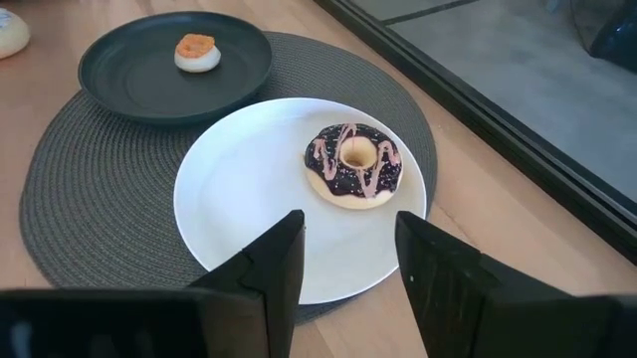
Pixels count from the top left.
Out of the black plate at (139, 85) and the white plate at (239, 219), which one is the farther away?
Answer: black plate
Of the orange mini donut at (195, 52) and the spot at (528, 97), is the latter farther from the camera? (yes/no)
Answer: yes
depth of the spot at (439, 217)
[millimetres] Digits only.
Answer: 262
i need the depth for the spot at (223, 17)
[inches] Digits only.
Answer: 15.2
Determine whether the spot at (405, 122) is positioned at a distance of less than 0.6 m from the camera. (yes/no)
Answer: yes
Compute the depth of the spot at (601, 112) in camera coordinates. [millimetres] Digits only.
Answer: 1457
